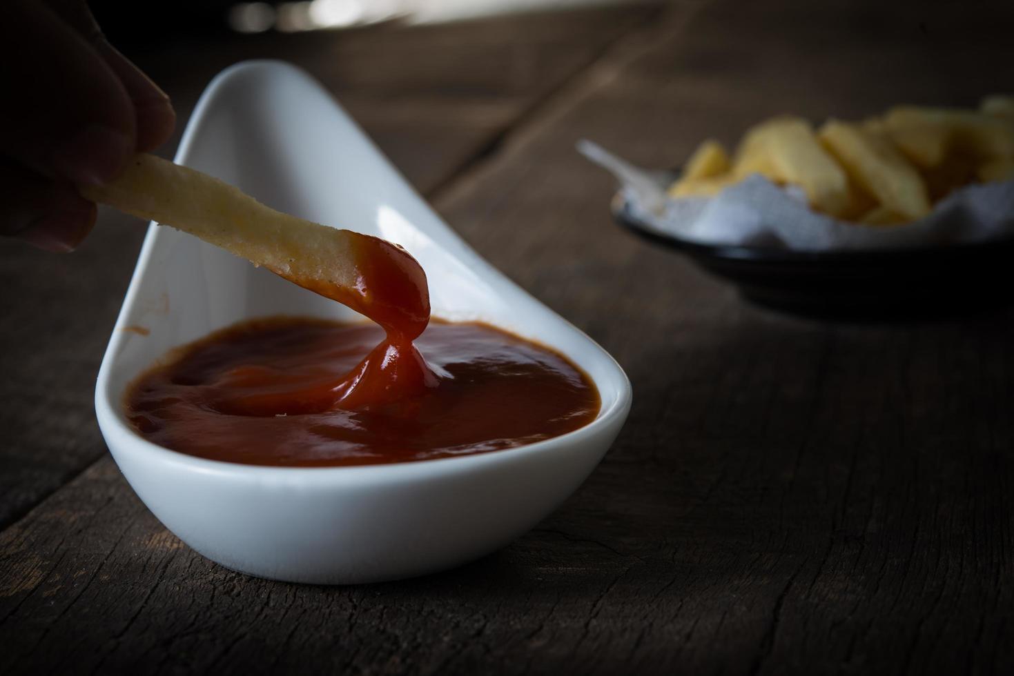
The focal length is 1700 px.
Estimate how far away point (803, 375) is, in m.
0.314
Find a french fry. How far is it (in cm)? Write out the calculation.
Location: (264, 235)
Edges: (81, 190), (428, 302)
Apparent size = sqrt((428 - 81)**2 + (302 - 190)**2) = 365 px
Actual size ~ 4.9 cm
Depth = focal length * actual size / apparent size = 1700 * 4.9 / 365 = 22.8 cm
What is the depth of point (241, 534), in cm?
21.6
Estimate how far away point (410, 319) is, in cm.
24.8
